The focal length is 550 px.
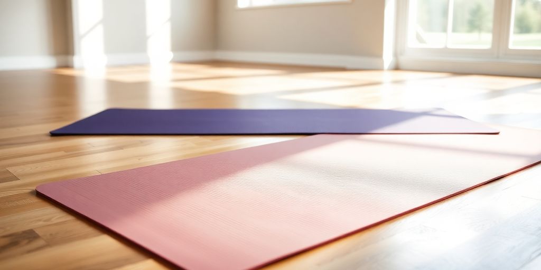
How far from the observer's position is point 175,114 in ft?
9.33

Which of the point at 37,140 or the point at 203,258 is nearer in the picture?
the point at 203,258

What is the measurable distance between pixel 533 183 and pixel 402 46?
4.60 meters

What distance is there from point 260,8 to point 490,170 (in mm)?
5850

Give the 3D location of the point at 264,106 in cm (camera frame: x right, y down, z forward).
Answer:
(-4, -16, 316)

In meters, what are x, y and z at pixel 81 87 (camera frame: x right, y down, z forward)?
(-1.48, -0.37, 4.26)

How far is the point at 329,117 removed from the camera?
2727mm

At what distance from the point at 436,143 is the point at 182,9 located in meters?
5.92

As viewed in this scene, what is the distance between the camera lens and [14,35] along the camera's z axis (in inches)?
236

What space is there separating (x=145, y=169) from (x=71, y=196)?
1.03 ft

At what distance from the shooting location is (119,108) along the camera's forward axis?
3010 millimetres

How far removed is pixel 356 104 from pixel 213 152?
1463 millimetres

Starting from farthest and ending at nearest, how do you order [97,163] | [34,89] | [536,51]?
[536,51] > [34,89] > [97,163]

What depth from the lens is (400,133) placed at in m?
2.33

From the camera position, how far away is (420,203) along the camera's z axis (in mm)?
1377

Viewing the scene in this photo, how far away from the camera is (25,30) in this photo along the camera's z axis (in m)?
6.07

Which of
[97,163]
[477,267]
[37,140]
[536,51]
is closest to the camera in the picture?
[477,267]

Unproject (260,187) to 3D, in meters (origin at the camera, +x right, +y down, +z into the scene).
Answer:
(-0.03, 0.15, 1.52)

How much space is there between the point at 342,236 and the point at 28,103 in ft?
9.15

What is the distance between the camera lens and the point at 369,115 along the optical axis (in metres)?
2.81

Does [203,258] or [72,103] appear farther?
[72,103]

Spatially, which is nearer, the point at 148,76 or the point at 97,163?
the point at 97,163

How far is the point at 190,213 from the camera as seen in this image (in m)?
1.30
